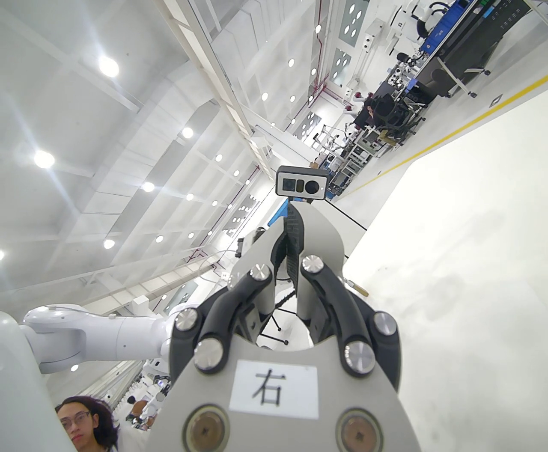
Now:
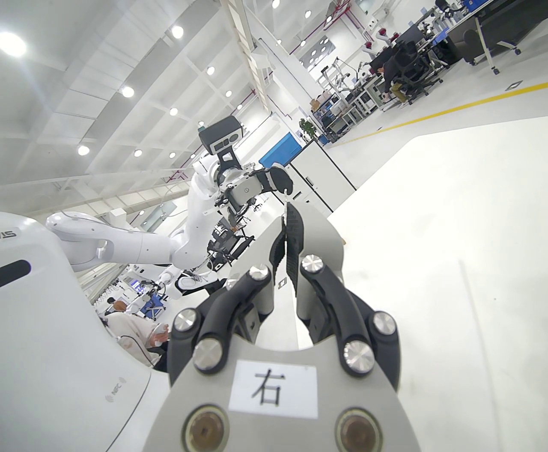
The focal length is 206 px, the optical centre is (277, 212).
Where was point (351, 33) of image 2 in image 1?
[332, 104]
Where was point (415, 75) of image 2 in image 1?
[398, 121]
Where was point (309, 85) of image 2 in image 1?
[305, 152]
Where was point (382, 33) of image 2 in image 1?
[358, 96]
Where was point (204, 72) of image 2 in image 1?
[213, 160]
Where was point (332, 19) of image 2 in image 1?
[313, 98]
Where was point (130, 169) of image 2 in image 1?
[153, 255]
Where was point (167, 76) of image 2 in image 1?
[181, 169]
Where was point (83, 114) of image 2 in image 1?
[108, 211]
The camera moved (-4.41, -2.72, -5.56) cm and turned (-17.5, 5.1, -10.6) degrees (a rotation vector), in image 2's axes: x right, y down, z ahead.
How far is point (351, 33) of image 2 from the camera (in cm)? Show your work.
Same point in image 1: (332, 104)
Lens distortion: too large to triangulate
Depth by eye ≈ 555.5 cm
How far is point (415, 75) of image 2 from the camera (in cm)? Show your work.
Same point in image 1: (398, 121)
Lens distortion: small
Corrected for the turn = (398, 121) rotated by (17.5, -5.1, 10.6) degrees = (416, 68)
Parallax in y = 68 - 75 = -7 px, too small to triangulate
Depth by eye ≈ 357.9 cm
